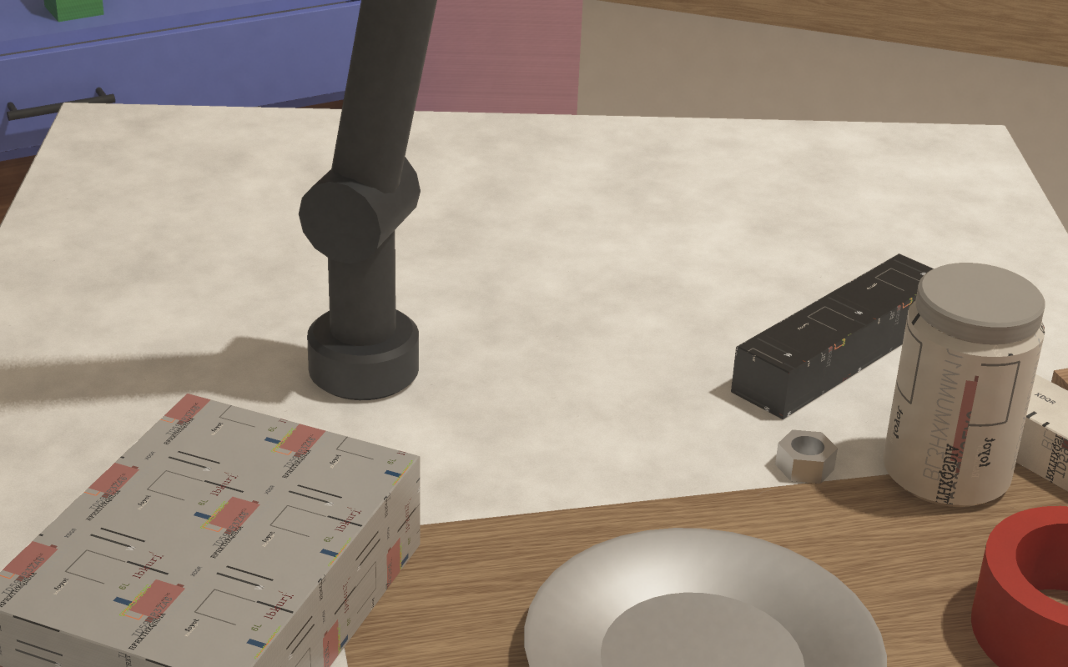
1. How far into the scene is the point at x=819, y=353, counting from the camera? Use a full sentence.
The distance between the lens and the point at x=819, y=353 is 113.4 cm.
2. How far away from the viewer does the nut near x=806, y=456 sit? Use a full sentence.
The nut near x=806, y=456 appears at a camera distance of 106.9 cm.
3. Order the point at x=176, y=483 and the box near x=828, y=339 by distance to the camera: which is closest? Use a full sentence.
Of the point at x=176, y=483 and the box near x=828, y=339, the camera is closer to the point at x=176, y=483.
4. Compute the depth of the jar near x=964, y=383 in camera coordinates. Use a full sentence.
The jar near x=964, y=383 has a depth from the camera of 100.6 cm.
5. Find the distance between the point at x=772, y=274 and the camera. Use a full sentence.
The camera depth at the point at x=772, y=274 is 129.5 cm.
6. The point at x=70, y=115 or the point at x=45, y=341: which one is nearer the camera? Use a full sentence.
In the comparison between the point at x=70, y=115 and the point at x=45, y=341, the closer to the camera is the point at x=45, y=341.
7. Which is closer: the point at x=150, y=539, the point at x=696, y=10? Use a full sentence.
Comparing the point at x=150, y=539 and the point at x=696, y=10, the smaller distance from the camera belongs to the point at x=150, y=539.
